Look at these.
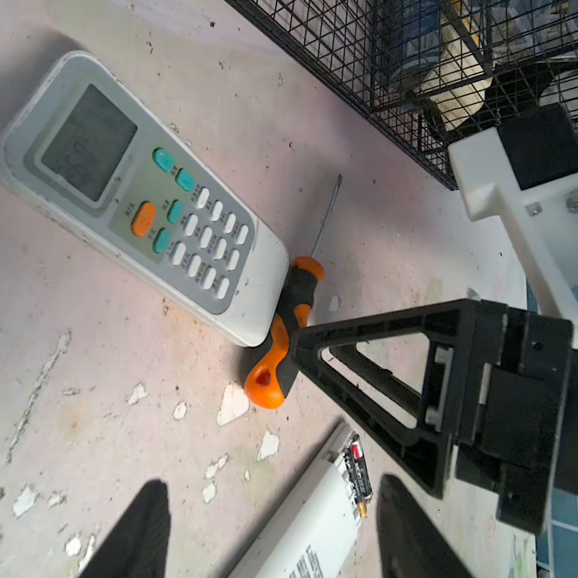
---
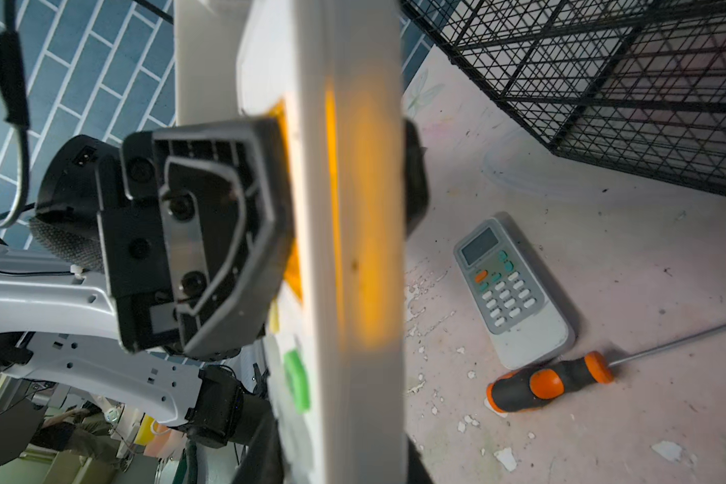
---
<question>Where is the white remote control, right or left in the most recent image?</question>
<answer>right</answer>
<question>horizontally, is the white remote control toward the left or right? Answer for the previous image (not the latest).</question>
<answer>left</answer>
